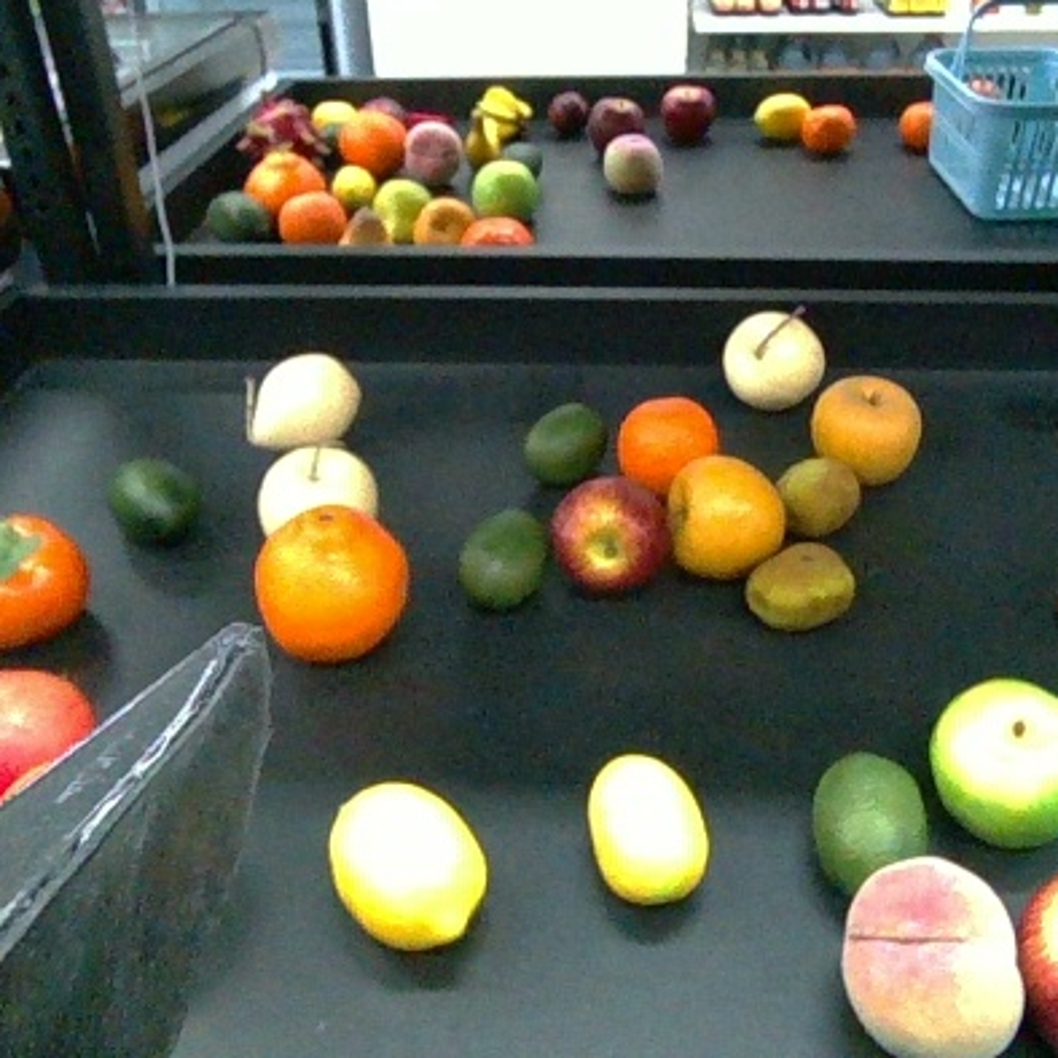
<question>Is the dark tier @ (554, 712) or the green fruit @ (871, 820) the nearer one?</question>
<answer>the green fruit</answer>
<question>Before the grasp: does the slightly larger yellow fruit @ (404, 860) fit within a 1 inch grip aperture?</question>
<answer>no</answer>
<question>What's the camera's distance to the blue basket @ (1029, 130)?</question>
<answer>55.0 inches</answer>
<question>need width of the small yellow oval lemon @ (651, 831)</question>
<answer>2.3 inches</answer>
